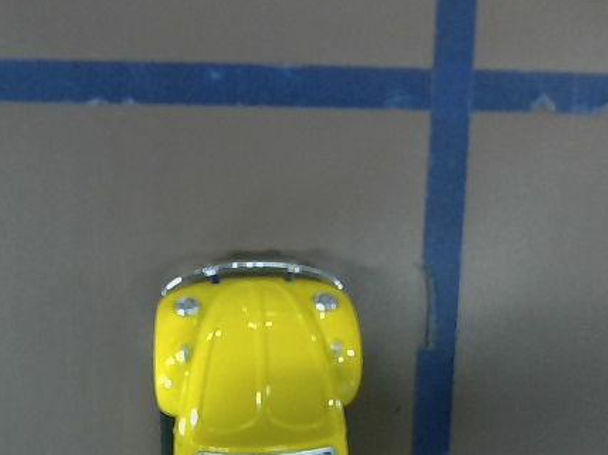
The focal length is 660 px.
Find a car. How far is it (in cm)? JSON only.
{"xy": [257, 336], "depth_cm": 14.1}
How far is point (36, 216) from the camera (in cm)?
16.5
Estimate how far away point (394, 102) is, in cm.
16.3
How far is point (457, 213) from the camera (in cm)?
16.9
